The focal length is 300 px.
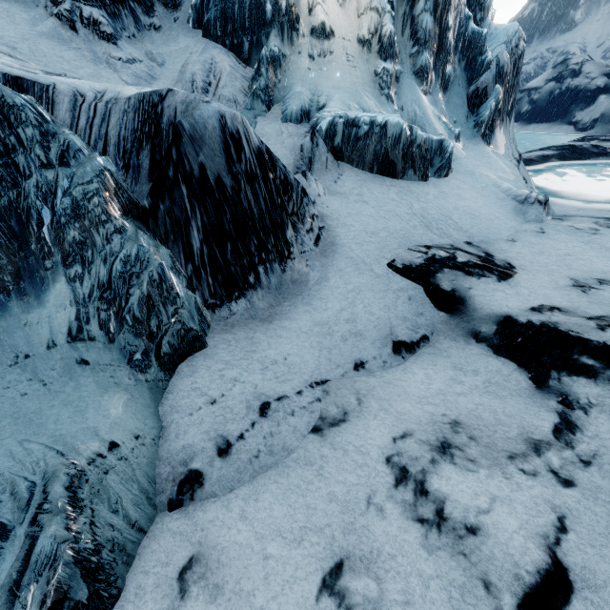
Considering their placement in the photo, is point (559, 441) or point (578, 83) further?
point (578, 83)

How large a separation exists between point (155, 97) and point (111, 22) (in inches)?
280

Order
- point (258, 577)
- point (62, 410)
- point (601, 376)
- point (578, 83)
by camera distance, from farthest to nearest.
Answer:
1. point (578, 83)
2. point (601, 376)
3. point (62, 410)
4. point (258, 577)

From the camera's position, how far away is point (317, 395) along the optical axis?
4.02 metres

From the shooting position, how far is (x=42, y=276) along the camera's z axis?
316 centimetres

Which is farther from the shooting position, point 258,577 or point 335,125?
point 335,125

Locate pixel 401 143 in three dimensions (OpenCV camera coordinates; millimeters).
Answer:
(2585, -4316, 8148)

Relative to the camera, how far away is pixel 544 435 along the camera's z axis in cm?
339

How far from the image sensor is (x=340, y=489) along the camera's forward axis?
3.11m

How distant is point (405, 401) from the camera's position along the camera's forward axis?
395cm

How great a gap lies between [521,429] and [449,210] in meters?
6.40

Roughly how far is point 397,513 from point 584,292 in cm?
534

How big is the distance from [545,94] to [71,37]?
140ft

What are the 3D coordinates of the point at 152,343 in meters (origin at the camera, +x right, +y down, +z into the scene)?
(-1.73, 0.44, 3.47)

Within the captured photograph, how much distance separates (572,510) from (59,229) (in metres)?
5.69

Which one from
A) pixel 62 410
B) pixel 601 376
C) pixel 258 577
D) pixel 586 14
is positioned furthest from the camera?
pixel 586 14

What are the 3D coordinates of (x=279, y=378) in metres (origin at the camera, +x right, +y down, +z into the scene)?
(-0.34, 0.98, 4.05)

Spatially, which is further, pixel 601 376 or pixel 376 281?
pixel 376 281

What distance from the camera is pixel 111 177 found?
3510 millimetres

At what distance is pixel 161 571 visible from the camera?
2668 millimetres

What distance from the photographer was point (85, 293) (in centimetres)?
324

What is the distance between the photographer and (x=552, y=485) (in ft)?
9.75

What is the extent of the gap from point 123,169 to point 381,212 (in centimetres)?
545
